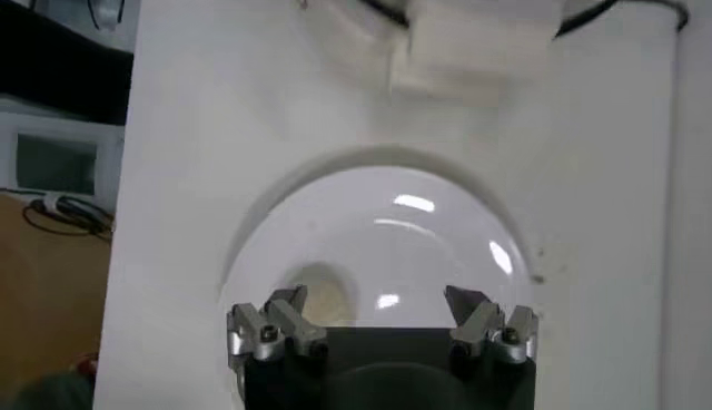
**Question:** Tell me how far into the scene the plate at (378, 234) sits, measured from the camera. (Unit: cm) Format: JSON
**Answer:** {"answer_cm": 36.7}

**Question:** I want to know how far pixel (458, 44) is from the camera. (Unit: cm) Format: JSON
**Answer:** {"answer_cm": 23.9}

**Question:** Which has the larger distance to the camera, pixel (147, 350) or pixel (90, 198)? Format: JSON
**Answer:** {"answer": "pixel (90, 198)"}

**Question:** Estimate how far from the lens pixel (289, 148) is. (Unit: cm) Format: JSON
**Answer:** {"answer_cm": 36.6}

